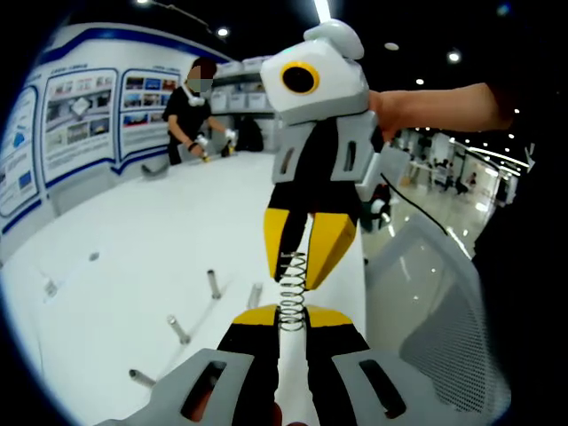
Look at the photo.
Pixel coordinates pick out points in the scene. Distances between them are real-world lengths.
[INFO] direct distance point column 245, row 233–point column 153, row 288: 25.7 cm
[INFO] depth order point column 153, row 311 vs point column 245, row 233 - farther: point column 245, row 233
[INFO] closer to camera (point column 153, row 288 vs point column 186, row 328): point column 186, row 328
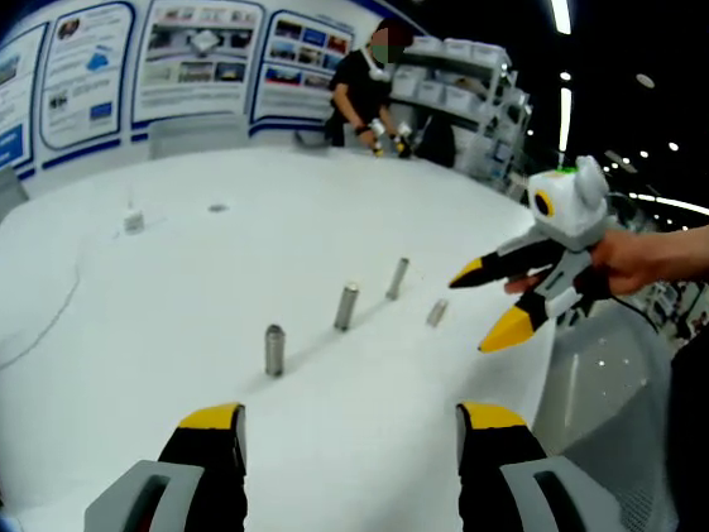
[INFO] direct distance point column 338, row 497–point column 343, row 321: 17.2 cm
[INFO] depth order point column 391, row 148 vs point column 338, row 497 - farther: point column 391, row 148
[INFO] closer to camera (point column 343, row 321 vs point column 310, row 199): point column 343, row 321
